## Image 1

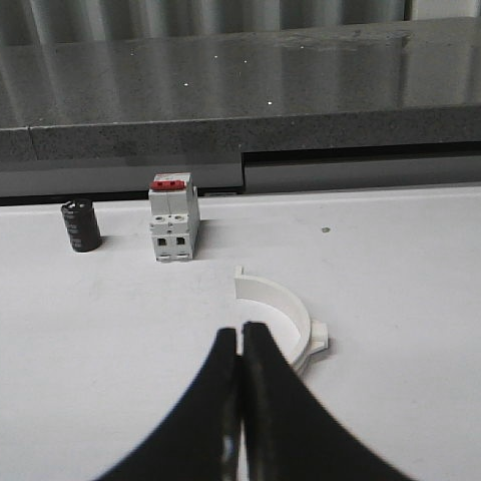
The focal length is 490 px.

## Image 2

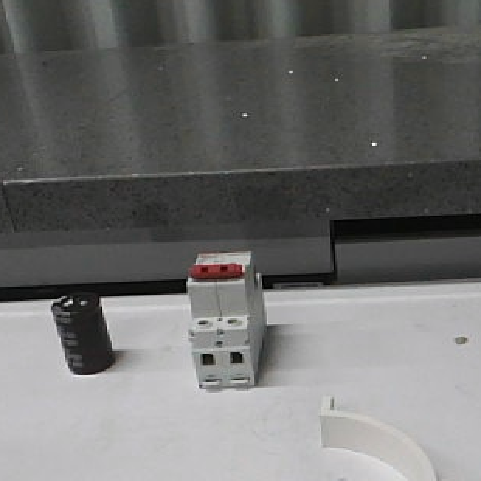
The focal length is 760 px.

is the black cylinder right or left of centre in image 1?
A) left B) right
A
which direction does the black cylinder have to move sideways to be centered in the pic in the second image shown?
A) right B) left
A
